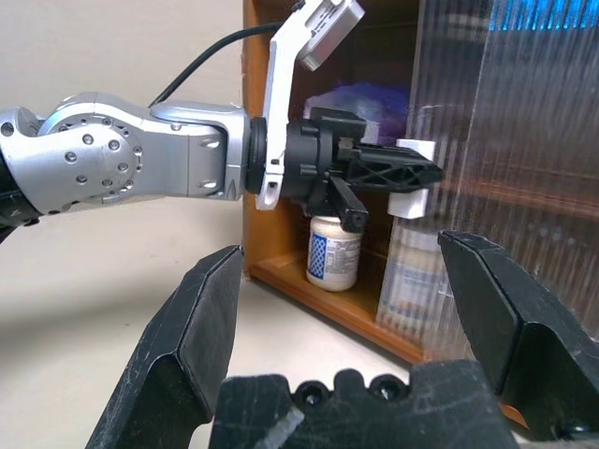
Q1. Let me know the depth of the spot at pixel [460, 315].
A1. The depth is 3.7 inches.

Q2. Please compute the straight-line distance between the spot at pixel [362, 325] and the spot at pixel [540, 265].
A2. They're about 5.7 inches apart.

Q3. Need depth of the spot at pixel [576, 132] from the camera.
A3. I'd estimate 7.9 inches.

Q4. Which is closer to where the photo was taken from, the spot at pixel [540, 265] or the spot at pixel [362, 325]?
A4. The nearer one is the spot at pixel [540, 265].

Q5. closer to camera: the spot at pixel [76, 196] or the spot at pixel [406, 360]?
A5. Going with the spot at pixel [76, 196].

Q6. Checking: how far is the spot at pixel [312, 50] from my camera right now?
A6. Depth: 8.2 inches.

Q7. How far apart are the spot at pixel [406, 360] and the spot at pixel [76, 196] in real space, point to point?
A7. It comes to 10.7 inches.

